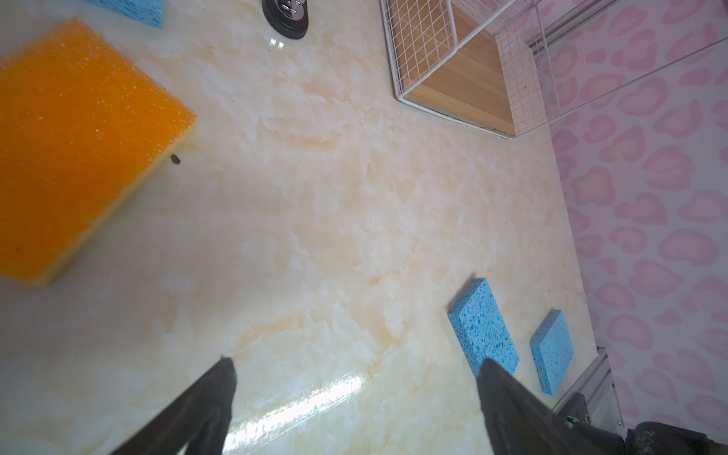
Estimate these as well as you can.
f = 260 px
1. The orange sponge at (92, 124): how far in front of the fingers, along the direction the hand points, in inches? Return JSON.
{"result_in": 3.3}
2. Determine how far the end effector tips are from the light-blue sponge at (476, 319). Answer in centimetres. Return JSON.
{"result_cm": 25.8}
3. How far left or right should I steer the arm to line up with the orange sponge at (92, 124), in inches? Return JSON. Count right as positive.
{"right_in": -5.4}
